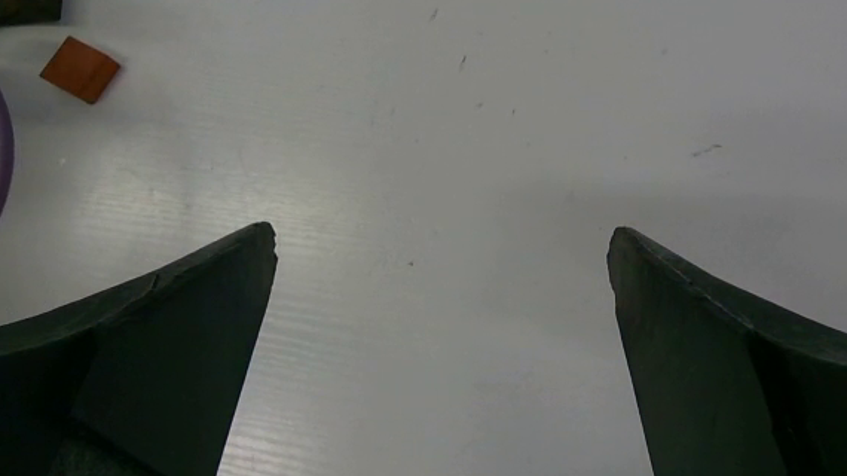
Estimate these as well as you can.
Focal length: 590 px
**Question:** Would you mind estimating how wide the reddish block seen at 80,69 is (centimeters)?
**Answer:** About 3.3 centimeters.

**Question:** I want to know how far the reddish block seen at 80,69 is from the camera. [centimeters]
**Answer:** About 33.9 centimeters.

